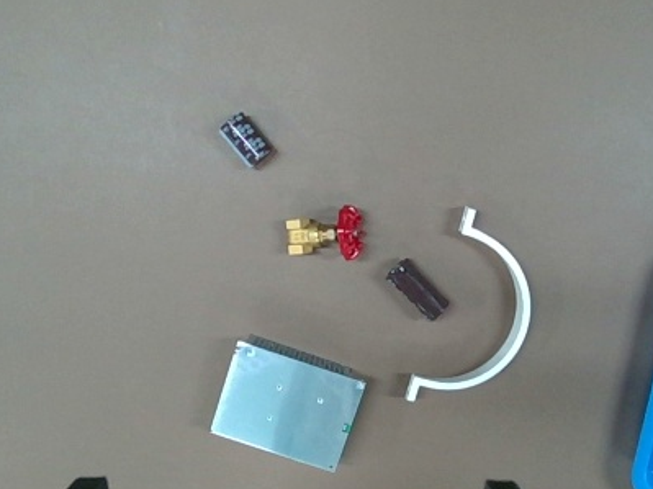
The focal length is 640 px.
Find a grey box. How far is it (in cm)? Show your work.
Pixel: (288, 403)
Opposite edges: (227, 382), (351, 423)
Size in pixels = √((351 - 227)² + (423 - 382)²) = 131 px
Physical size ≈ 12.7 cm
Distance from the camera = focal length × physical size / size in pixels = 640 × 12.7 / 131 = 62.0 cm
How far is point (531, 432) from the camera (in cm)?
65.3
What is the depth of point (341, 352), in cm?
64.8
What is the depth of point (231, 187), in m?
0.628
